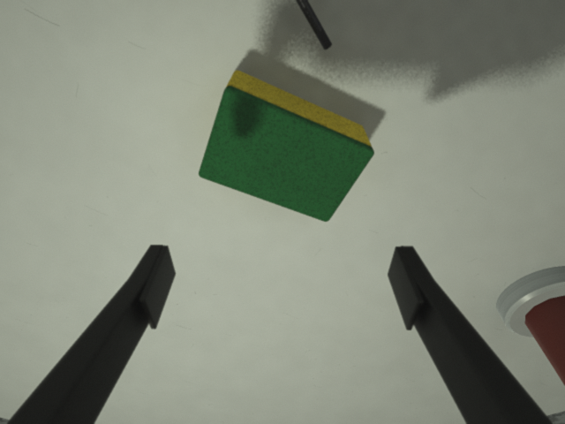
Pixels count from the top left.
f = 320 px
Answer this for the image: the spot at pixel [355, 362] closer to the camera than the sponge at [283, 148]? no
If you stretched a string from the spot at pixel [355, 362] straight to the sponge at [283, 148], how long would it be? (in millimetres) Digits only. 336
How far back from the lens is the spot at pixel [146, 383]? (in millimetres) Digits only. 462
Estimate the camera's range to the spot at pixel [403, 374]. (in millimetres) Digits only. 428
Could you estimate how far the spot at pixel [483, 117] is from the camera? (in millimetres) Digits only. 212
Am I right that the spot at pixel [211, 196] is closer to the camera than the spot at pixel [29, 336], or not? yes
